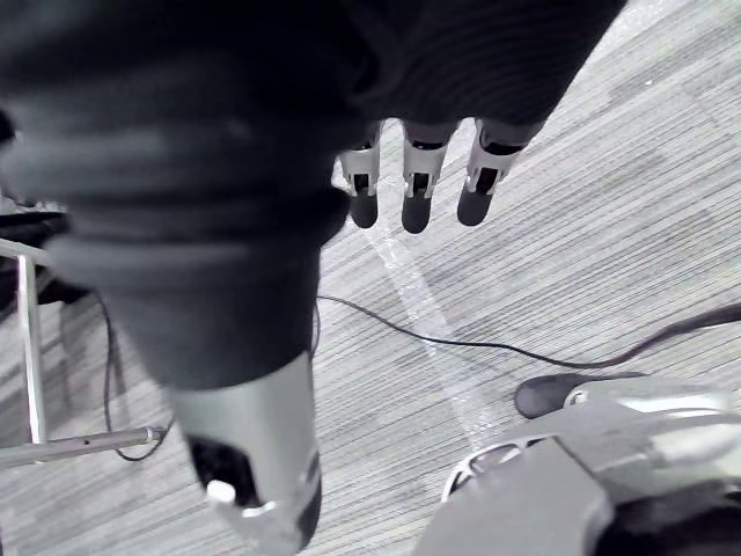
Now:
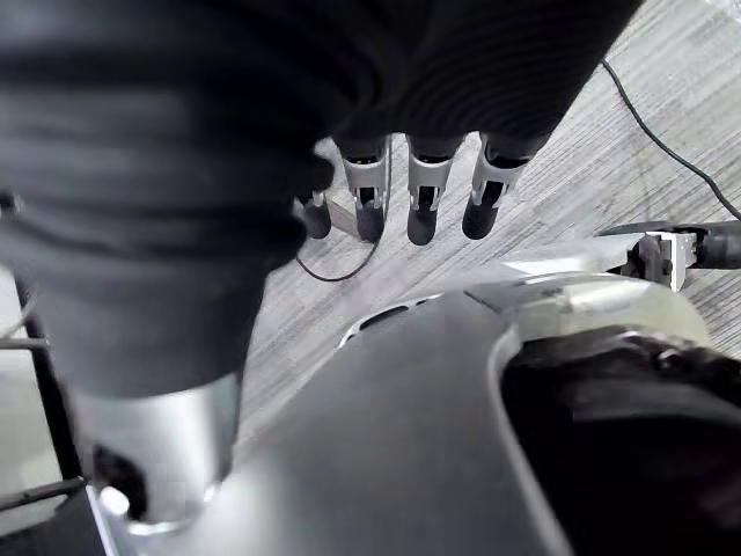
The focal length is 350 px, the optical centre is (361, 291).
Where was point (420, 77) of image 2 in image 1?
on the gripper
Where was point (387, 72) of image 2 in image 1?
on the gripper
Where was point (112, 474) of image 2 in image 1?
on the gripper
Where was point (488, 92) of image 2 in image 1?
on the gripper
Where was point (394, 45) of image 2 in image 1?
on the gripper
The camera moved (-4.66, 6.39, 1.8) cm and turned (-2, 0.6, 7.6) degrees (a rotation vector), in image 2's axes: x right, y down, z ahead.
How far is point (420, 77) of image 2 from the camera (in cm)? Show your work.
Match in image 1: it moves with the camera, so can't triangulate
Estimated depth ≈ 7.8 cm
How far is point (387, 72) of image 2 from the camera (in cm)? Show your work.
Match in image 1: it moves with the camera, so can't triangulate
Estimated depth ≈ 7.0 cm
